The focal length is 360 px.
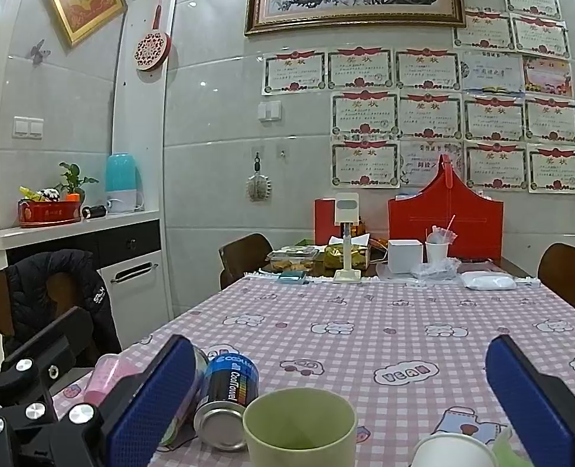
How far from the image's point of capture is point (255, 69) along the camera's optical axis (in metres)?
1.54

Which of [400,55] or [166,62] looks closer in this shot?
[400,55]

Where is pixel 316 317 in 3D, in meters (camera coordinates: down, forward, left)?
(0.167, 0.716, -0.055)

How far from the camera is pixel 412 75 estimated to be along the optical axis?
1.34 m

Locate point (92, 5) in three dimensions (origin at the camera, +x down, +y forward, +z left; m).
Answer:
(-1.175, 1.437, 1.073)

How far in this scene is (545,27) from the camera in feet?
3.67

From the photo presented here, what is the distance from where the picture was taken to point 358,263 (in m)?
1.07

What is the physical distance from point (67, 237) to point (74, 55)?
94.1cm

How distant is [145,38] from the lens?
1617mm

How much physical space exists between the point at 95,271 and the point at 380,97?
4.158 ft

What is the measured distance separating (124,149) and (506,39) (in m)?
1.91

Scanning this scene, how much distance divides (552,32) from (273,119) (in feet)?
4.41

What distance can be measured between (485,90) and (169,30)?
1.55 m

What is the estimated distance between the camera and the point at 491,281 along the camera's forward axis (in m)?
0.81

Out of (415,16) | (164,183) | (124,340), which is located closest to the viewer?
(415,16)

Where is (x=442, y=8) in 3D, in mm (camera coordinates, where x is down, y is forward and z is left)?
(-974, 1244, -627)

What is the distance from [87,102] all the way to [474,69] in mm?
1821

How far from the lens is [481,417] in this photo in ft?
1.11

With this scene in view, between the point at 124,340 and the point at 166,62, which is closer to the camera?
the point at 124,340

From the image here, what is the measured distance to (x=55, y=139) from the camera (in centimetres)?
140.1

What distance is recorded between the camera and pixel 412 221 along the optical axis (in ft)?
4.02

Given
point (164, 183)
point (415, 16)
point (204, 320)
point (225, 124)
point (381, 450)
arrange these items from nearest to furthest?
point (381, 450), point (204, 320), point (415, 16), point (225, 124), point (164, 183)

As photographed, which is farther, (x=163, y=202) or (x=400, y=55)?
(x=163, y=202)
